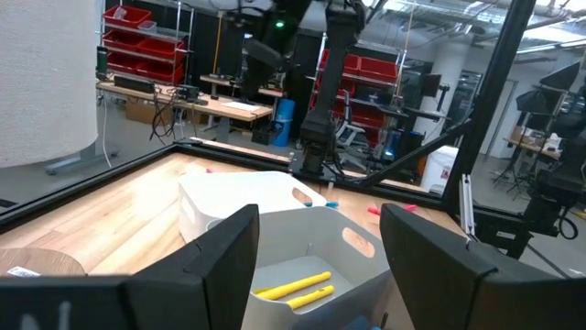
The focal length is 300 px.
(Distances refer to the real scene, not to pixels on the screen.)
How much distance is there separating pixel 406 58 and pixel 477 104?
428.9cm

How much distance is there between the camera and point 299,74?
456.3 cm

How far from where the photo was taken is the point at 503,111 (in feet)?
15.80

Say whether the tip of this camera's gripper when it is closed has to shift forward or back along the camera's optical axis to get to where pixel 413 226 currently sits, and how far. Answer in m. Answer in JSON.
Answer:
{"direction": "back", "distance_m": 0.025}

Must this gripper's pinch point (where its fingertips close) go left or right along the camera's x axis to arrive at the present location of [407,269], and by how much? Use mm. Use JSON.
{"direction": "right", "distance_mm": 23}

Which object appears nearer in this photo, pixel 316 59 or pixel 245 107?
pixel 245 107

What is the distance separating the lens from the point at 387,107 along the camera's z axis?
13.677ft

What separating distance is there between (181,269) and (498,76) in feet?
2.65

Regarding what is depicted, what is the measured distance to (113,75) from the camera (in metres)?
2.28

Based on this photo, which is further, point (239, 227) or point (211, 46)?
point (211, 46)

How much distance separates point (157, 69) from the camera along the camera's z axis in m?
4.61

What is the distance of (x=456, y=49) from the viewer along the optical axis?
4460 millimetres

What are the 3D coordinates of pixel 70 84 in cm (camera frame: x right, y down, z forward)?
(-14.5, -5.3, 18.9)

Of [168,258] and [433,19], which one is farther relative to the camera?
[433,19]

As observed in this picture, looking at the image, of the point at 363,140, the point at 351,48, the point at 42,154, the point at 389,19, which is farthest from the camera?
the point at 389,19

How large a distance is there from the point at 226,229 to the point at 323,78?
26.86 inches

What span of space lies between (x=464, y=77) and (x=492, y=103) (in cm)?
456.4

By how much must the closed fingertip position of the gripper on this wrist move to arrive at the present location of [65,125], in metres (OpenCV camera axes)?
(-0.160, -0.047, 0.082)

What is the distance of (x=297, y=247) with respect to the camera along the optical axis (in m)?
0.42

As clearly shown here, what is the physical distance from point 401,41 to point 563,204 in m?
4.42

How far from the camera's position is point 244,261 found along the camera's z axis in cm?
8.4

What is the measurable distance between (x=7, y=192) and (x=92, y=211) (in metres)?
2.23

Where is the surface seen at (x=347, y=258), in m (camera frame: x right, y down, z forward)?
(0.071, 0.125, 0.406)

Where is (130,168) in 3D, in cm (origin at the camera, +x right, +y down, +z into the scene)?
(-34.3, 0.1, 61.3)

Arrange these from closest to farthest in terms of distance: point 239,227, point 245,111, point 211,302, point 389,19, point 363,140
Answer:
point 211,302, point 239,227, point 245,111, point 363,140, point 389,19

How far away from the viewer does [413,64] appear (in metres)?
4.47

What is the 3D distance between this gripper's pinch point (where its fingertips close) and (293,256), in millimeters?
333
